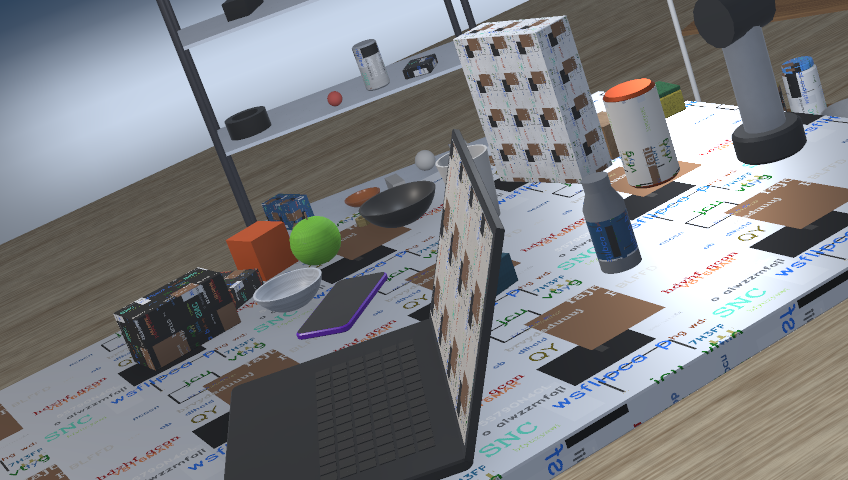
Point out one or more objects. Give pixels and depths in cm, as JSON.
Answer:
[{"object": "box", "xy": [533, 100], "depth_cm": 194.9}, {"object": "phone", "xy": [342, 306], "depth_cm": 180.9}]

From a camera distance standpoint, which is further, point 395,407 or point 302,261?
point 302,261

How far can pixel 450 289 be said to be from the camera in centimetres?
152.0

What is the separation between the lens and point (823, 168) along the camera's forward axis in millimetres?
1729

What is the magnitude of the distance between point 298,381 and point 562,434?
0.382 meters

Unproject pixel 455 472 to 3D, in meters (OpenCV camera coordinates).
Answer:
(0.028, 0.206, 1.346)

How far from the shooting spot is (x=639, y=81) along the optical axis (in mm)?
1854

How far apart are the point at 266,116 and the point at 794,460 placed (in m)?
1.758

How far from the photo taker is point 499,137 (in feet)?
6.674

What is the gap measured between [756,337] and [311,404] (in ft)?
1.500

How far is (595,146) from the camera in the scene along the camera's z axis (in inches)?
77.29

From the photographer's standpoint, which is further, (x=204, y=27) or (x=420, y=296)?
(x=204, y=27)

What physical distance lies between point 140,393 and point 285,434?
1.101 feet

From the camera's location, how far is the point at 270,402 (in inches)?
63.16

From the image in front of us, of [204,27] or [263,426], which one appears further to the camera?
[204,27]

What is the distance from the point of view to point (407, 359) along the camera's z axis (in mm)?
1586

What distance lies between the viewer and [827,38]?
5086mm

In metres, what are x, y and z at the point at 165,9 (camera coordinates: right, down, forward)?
(-0.633, -0.564, 3.709)
